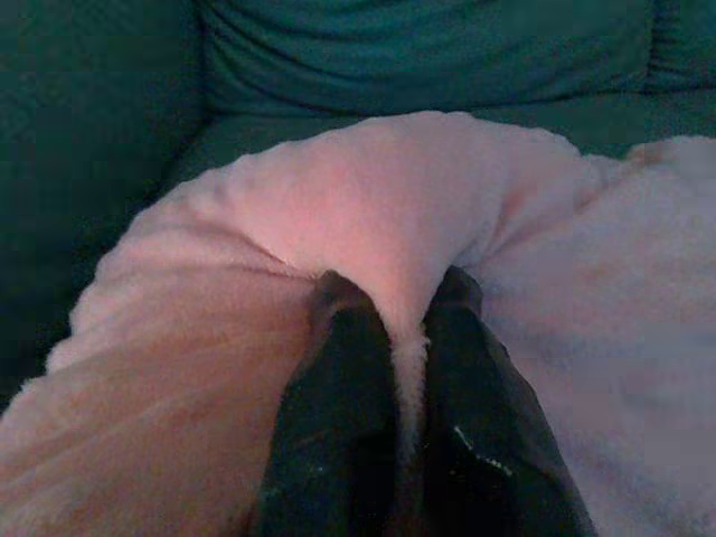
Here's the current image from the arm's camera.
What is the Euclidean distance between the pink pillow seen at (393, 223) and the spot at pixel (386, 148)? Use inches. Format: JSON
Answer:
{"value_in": 0.9}
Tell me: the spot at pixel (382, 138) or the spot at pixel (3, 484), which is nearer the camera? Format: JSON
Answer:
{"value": "spot at pixel (3, 484)"}
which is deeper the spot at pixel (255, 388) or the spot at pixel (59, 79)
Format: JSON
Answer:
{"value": "spot at pixel (59, 79)"}
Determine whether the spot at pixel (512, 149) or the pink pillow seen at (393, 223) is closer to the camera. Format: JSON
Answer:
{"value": "pink pillow seen at (393, 223)"}
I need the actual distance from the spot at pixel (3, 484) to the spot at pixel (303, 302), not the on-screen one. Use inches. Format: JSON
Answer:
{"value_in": 2.3}
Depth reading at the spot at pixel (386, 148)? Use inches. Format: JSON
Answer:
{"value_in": 3.9}
